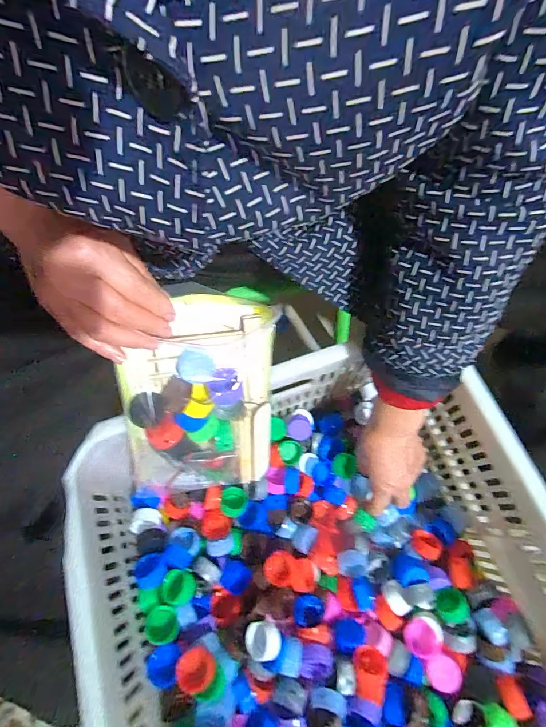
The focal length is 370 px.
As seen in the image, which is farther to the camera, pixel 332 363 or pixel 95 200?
pixel 332 363

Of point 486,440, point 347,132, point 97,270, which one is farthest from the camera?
point 486,440

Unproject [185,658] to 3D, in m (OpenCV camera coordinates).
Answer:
(-0.085, 0.286, 0.360)

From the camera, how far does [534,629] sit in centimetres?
38.2

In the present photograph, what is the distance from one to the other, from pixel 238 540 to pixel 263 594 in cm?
6.3

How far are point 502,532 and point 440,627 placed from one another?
0.124 metres

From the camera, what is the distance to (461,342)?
1.009 feet

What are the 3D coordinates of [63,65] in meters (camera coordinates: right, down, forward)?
(-0.079, -0.113, 0.141)

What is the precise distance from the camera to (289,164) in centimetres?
17.5

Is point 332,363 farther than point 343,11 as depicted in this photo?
Yes

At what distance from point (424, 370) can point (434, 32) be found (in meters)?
0.247

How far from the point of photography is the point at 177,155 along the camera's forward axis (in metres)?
0.161

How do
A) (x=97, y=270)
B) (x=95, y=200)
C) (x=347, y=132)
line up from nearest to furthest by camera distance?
(x=347, y=132) → (x=95, y=200) → (x=97, y=270)

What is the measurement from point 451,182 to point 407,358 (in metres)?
0.143

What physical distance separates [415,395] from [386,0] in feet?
0.953

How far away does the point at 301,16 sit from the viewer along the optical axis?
0.127 m

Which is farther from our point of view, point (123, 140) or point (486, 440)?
point (486, 440)

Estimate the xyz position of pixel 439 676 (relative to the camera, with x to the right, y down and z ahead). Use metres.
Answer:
(0.173, 0.324, 0.385)

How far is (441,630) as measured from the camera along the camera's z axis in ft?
1.321

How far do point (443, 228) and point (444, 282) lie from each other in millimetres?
40

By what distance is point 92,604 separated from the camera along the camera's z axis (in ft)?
1.037

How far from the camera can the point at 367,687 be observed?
1.203 feet

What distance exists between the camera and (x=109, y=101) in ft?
0.494
